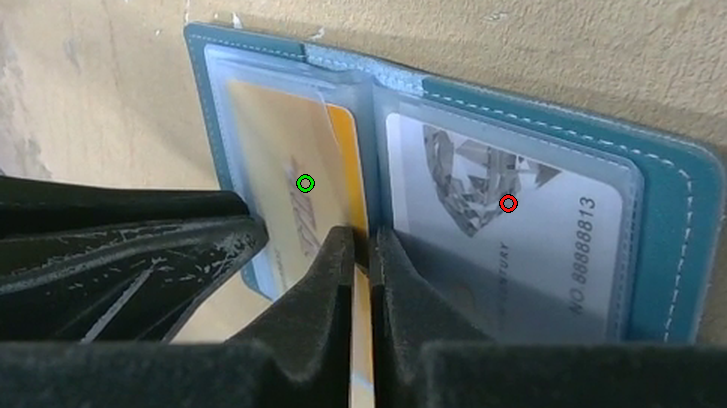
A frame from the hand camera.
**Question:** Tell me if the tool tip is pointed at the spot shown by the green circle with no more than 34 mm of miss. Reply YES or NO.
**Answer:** YES

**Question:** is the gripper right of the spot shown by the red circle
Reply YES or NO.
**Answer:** NO

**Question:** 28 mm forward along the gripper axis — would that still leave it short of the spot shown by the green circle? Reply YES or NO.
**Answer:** NO

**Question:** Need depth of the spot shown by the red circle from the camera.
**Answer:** 115 mm

